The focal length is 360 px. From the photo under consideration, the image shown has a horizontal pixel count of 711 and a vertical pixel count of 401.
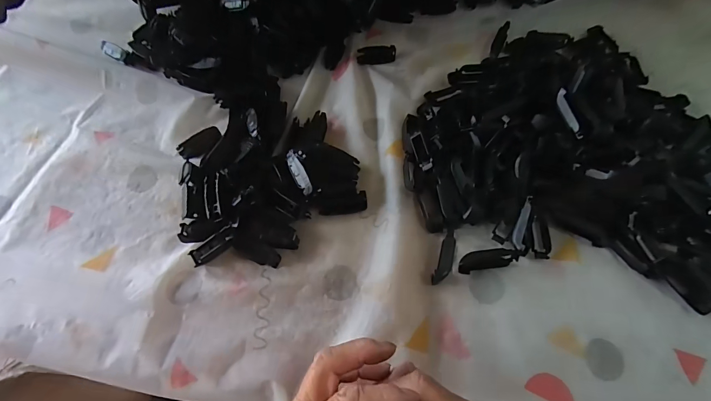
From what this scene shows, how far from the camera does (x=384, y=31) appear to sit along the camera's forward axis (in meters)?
0.481

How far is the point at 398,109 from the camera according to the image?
412 mm

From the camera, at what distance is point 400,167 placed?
37.9 centimetres

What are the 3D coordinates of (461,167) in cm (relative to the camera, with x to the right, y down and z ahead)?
(10.7, -3.4, 36.0)

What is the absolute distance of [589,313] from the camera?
1.029 feet

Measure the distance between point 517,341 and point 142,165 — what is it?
0.416 meters

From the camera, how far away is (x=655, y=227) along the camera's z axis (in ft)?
1.122

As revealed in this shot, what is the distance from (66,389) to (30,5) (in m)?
0.531

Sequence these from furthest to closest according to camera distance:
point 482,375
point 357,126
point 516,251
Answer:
point 357,126 > point 516,251 > point 482,375

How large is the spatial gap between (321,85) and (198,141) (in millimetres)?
160

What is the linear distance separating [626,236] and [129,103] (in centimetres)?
55.8

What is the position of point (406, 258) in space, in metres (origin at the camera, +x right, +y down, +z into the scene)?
(0.049, 0.055, 0.338)

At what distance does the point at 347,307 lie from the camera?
326mm

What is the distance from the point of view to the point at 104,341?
312mm

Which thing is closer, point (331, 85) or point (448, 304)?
point (448, 304)

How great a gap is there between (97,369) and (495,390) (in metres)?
0.338

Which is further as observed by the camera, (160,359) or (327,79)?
(327,79)

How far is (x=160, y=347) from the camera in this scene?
0.307 meters

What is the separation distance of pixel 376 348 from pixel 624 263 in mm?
263

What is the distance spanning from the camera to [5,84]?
0.448 metres

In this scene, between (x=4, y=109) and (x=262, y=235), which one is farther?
(x=4, y=109)

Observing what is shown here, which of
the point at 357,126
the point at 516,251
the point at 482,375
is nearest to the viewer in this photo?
the point at 482,375

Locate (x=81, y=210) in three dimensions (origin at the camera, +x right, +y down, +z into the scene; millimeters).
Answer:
(-285, 10, 370)
